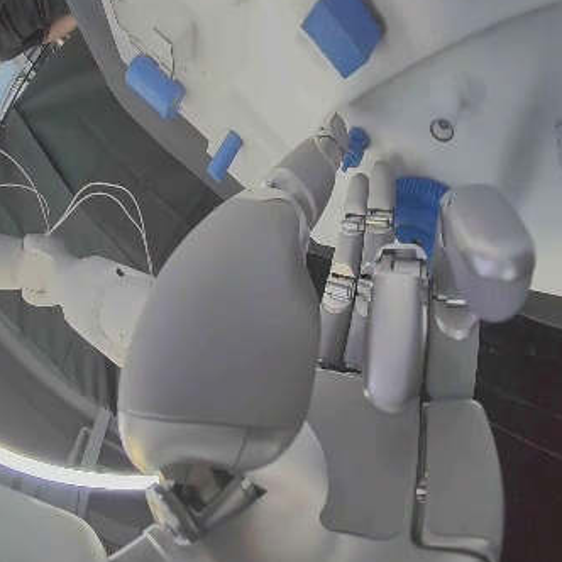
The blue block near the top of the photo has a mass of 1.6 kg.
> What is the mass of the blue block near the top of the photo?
1.6 kg
> does the point at (268, 53) sit closer to the lens than the point at (119, 241) does
Reply YES or NO.
YES.
> Quick one: depth of the blue ridged wheel @ (417, 203)? A rough figure will do. Reply in plain English.
Roughly 11 centimeters.
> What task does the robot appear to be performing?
The robot appears to be handling small blue parts on a pale work surface.
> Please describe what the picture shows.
A grey robotic hand with jointed fingers reaches towards a pale surface on which several blue objects are placed, with part of another robotic limb visible to the left.
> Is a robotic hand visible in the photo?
Yes, it is.
> Between the small blue peg @ (356, 144) and the point at (446, 31), which is at greater depth? Reply in plain English.
The more distant is the small blue peg @ (356, 144).
